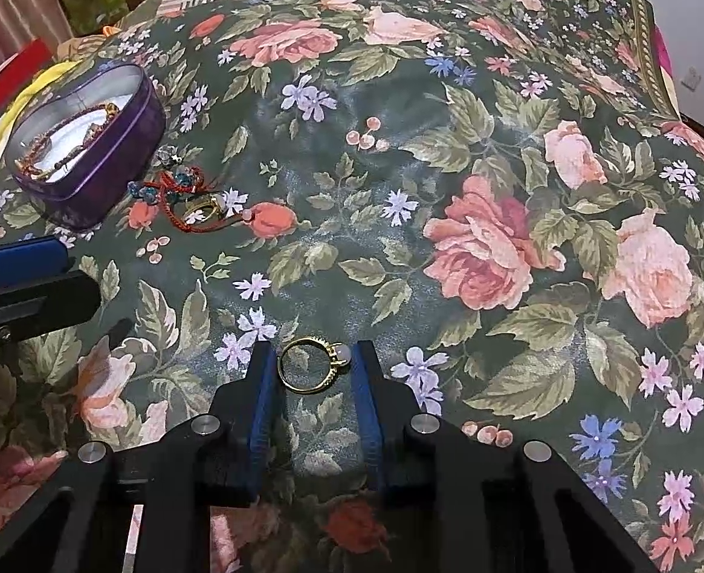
Tell which is farther away: the spot at pixel (604, 355) or the spot at pixel (343, 353).
Answer: the spot at pixel (343, 353)
In this picture, how far from the camera is the spot at pixel (357, 520), in millimeters?
Answer: around 93 millimetres
What's the depth to the spot at pixel (158, 335), in millimeters?
Answer: around 124 millimetres
Find the depth of the spot at pixel (200, 120). (Unit: millimeters)
Answer: around 173 millimetres
